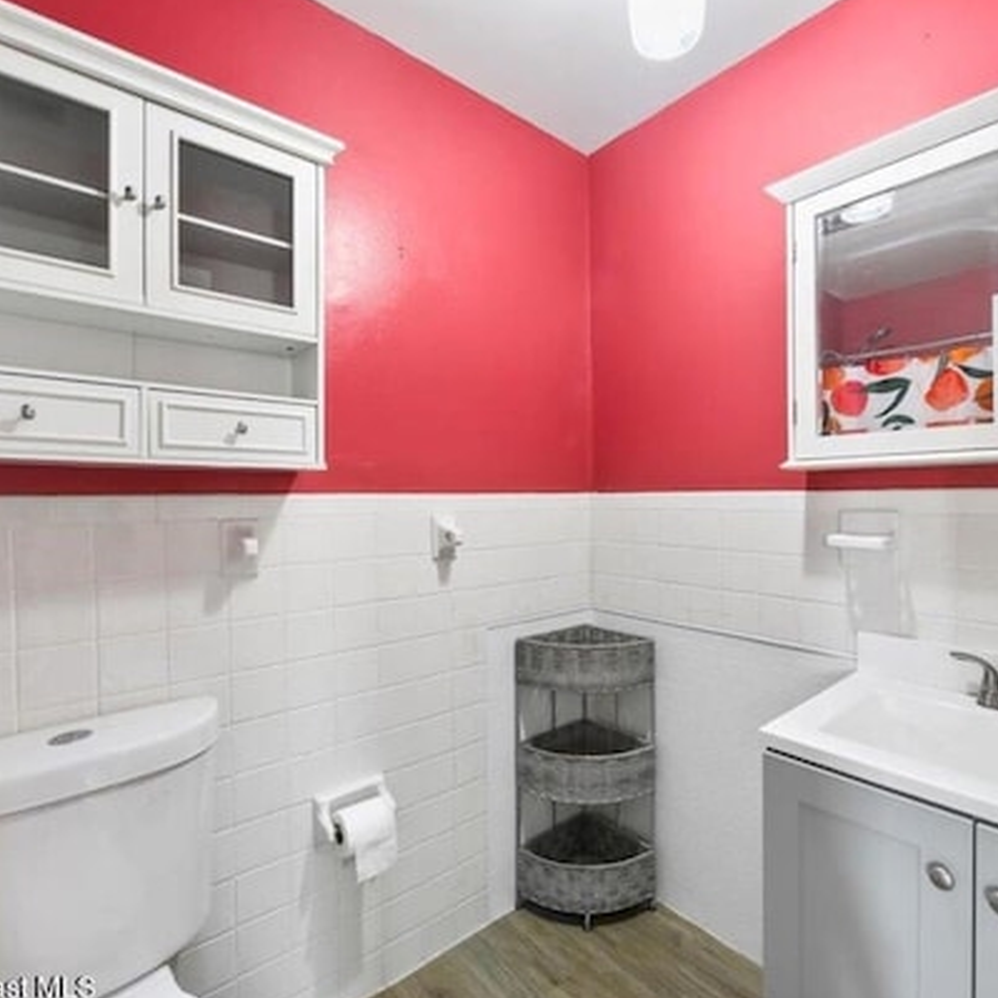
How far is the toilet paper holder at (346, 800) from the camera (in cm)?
151.8
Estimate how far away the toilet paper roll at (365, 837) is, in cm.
148.1
